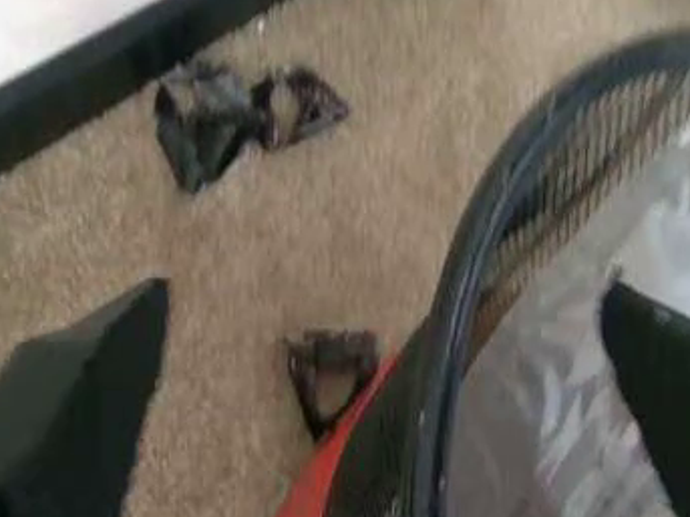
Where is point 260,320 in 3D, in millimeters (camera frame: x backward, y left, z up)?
(-397, 52, -29)

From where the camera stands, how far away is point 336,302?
16.55 inches

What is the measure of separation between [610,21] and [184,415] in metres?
0.455

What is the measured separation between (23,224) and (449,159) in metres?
0.288

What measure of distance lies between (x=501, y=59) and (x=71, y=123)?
0.326 metres

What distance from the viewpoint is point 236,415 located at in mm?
375

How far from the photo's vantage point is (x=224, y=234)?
1.326ft

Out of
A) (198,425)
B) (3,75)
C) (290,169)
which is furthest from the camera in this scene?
(290,169)

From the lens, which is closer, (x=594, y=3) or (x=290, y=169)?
(x=290, y=169)

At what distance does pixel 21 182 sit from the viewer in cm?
36.5

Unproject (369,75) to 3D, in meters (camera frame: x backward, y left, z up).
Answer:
(-0.476, -0.017, 0.098)

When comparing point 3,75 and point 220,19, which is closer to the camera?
point 3,75

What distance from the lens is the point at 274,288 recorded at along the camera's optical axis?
0.407 meters

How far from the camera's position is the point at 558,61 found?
0.553 meters

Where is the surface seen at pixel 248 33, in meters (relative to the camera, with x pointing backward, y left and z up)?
(-0.445, 0.065, 0.113)

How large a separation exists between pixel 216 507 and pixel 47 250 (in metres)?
0.143

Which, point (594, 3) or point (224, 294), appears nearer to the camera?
point (224, 294)

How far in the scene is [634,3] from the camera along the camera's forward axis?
0.611 m

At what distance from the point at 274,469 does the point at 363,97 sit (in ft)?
0.681

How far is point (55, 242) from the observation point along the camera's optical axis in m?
0.364

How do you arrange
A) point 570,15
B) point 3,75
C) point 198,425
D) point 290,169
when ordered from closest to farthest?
1. point 3,75
2. point 198,425
3. point 290,169
4. point 570,15

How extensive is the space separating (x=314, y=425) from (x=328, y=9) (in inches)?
8.92

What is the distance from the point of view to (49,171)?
1.224 feet
